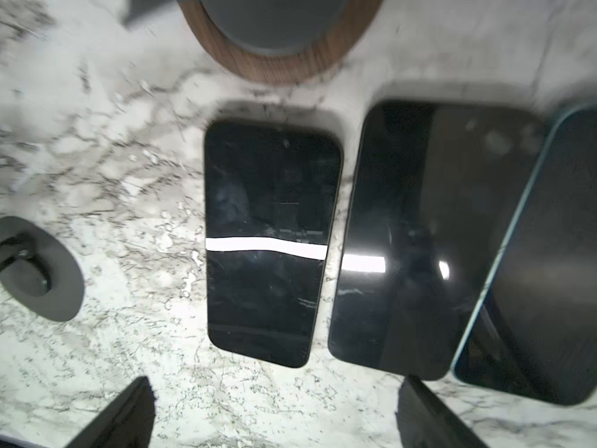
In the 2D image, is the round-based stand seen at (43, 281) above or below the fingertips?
above
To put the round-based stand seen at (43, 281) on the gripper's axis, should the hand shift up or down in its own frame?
down
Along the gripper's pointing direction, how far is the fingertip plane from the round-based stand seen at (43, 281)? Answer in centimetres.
about 12.2 cm
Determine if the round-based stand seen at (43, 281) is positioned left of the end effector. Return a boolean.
true
